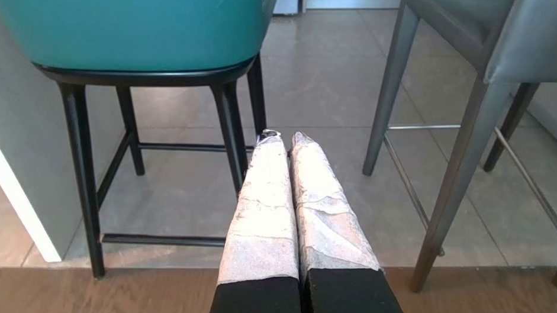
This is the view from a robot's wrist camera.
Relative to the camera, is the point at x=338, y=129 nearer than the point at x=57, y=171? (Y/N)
N.
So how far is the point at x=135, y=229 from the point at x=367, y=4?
approx 2.03 metres
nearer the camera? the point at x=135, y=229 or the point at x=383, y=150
The nearer one is the point at x=135, y=229.
